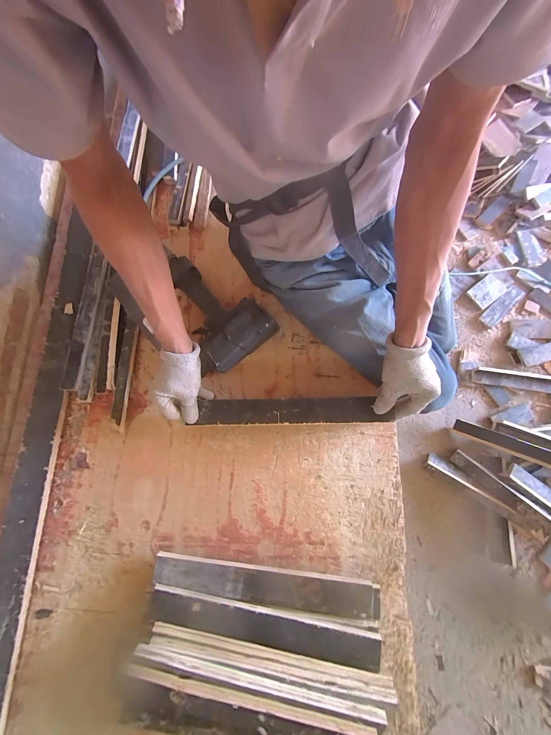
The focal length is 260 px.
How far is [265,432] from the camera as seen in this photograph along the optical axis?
0.52 metres

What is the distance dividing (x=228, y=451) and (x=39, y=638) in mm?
438

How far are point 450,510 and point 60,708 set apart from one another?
1212mm

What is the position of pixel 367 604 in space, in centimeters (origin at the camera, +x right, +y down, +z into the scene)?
(15.1, 39.0, 42.7)

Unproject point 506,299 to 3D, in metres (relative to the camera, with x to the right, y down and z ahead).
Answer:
(1.113, -0.326, 1.249)

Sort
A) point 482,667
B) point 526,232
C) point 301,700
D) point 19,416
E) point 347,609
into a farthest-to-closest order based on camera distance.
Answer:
point 526,232
point 482,667
point 19,416
point 347,609
point 301,700

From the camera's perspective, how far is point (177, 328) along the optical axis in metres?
0.41

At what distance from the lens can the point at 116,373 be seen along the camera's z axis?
53.2 centimetres

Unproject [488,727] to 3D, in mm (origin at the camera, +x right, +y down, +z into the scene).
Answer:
(697, 1177, 847)

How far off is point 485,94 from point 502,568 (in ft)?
4.68

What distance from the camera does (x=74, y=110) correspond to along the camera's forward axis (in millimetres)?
196

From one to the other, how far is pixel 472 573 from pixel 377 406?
105.6 cm

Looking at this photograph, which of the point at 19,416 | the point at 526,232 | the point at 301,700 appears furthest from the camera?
the point at 526,232

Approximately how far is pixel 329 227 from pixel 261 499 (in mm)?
488

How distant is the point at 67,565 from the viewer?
1.554 feet

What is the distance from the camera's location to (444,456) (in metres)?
1.08

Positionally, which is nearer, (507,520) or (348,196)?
(348,196)

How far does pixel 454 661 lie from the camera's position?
0.91m

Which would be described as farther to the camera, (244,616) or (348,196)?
(244,616)

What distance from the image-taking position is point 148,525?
47.7 cm

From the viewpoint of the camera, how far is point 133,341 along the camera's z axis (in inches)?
22.16

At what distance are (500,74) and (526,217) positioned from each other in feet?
5.37
